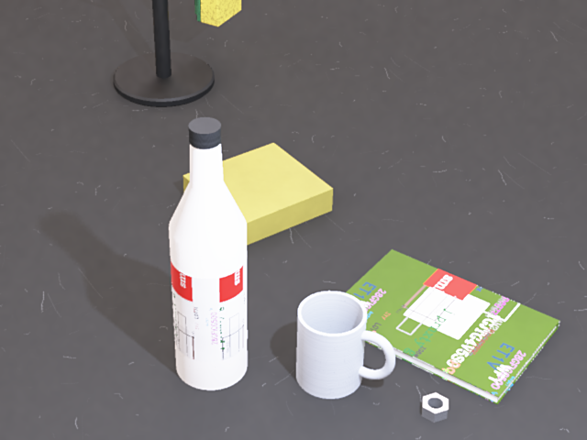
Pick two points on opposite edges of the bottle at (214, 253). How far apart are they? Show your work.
Real size ≈ 7.4 cm
Opposite edges: (171, 253), (246, 253)
Apparent size = 246 - 171 = 75 px
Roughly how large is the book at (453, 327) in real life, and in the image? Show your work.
Real size ≈ 22.1 cm
Opposite edges: (358, 282), (530, 363)
Apparent size = √((530 - 358)² + (363 - 282)²) = 190 px
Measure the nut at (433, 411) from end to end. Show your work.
Real size ≈ 3.1 cm
Opposite edges: (433, 422), (435, 393)
Apparent size = √((435 - 433)² + (422 - 393)²) = 29 px
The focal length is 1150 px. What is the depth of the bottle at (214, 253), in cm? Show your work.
Depth = focal length × real size / apparent size = 1150 × 7.4 / 75 = 113.5 cm
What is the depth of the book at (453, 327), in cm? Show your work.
Depth = focal length × real size / apparent size = 1150 × 22.1 / 190 = 133.8 cm
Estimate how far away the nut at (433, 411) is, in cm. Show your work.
Depth = focal length × real size / apparent size = 1150 × 3.1 / 29 = 122.9 cm
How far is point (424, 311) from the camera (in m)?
1.296
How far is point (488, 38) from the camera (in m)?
1.872
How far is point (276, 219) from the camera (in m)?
1.416
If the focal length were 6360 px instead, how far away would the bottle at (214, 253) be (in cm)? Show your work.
Depth = focal length × real size / apparent size = 6360 × 7.4 / 75 = 627.5 cm
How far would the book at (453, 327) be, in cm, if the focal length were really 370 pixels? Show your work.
Depth = focal length × real size / apparent size = 370 × 22.1 / 190 = 43.0 cm
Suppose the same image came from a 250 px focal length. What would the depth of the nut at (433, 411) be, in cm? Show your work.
Depth = focal length × real size / apparent size = 250 × 3.1 / 29 = 26.7 cm
